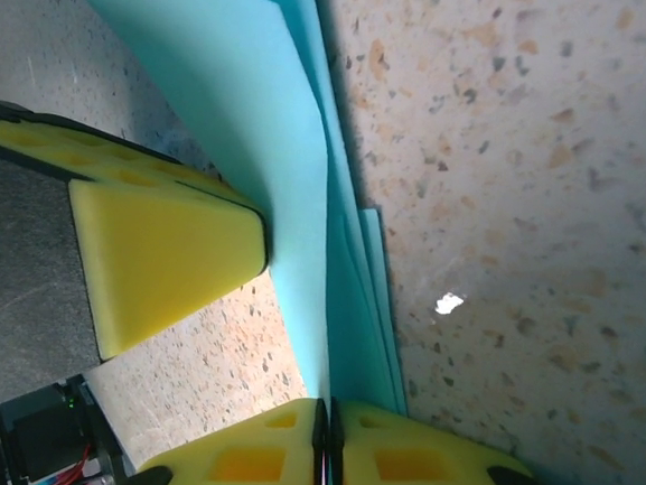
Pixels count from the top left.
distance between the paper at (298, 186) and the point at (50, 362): 2.3in
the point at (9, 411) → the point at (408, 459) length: 18.7in
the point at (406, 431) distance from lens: 2.8in
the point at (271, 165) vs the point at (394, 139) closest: The point at (394, 139)
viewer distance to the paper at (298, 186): 3.5in
